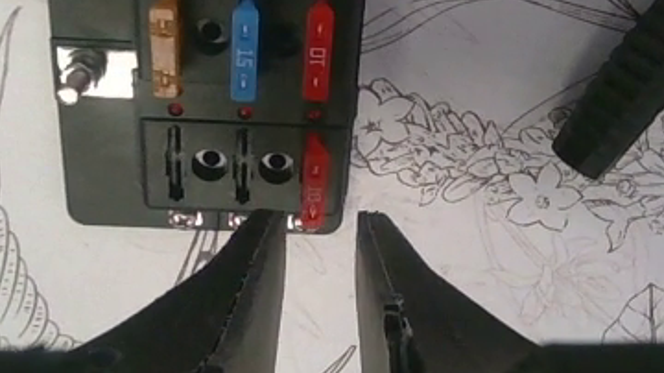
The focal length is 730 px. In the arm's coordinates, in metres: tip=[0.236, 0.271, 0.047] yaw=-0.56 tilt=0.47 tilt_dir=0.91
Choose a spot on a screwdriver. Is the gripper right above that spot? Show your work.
Screwdriver: at (650, 63)
Going straight down, the gripper lands at: (302, 196)
Error right in the image: about 0.079 m
Error up in the image: about 0.026 m
Image right, in the arm's axes = (cos(yaw), sin(yaw)) = (cos(-0.56), sin(-0.56)) = (0.847, -0.531)
Image up, in the arm's axes = (-sin(yaw), cos(yaw)) = (0.531, 0.847)
Move = error right * image right + error up * image up = 0.079 * (0.847, -0.531) + 0.026 * (0.531, 0.847) = (0.081, -0.020) m
New position = tip + move = (0.236, 0.271) + (0.081, -0.020) = (0.317, 0.251) m
Distance to move = sqrt(0.081^2 + (-0.020)^2) = 0.083 m
Lined up (within 0.02 m)? 0.083 >= 0.02, so no
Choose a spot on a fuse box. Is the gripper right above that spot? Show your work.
Fuse box: at (207, 6)
Going straight down, the gripper lands at: (302, 196)
Error right in the image: about -0.017 m
Error up in the image: about 0.042 m
Image right, in the arm's axes = (cos(yaw), sin(yaw)) = (cos(-0.56), sin(-0.56)) = (0.847, -0.531)
Image up, in the arm's axes = (-sin(yaw), cos(yaw)) = (0.531, 0.847)
Move = error right * image right + error up * image up = -0.017 * (0.847, -0.531) + 0.042 * (0.531, 0.847) = (0.008, 0.045) m
New position = tip + move = (0.236, 0.271) + (0.008, 0.045) = (0.244, 0.316) m
Distance to move = sqrt(0.008^2 + 0.045^2) = 0.046 m
Lined up (within 0.02 m)? 0.046 >= 0.02, so no
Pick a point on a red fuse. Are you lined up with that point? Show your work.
Red fuse: at (318, 36)
Going straight down, the gripper lands at: (302, 196)
Error right in the image: about 0.004 m
Error up in the image: about 0.037 m
Image right, in the arm's axes = (cos(yaw), sin(yaw)) = (cos(-0.56), sin(-0.56)) = (0.847, -0.531)
Image up, in the arm's axes = (-sin(yaw), cos(yaw)) = (0.531, 0.847)
Move = error right * image right + error up * image up = 0.004 * (0.847, -0.531) + 0.037 * (0.531, 0.847) = (0.023, 0.029) m
New position = tip + move = (0.236, 0.271) + (0.023, 0.029) = (0.259, 0.300) m
Distance to move = sqrt(0.023^2 + 0.029^2) = 0.037 m
Lined up (within 0.02 m)? 0.037 >= 0.02, so no
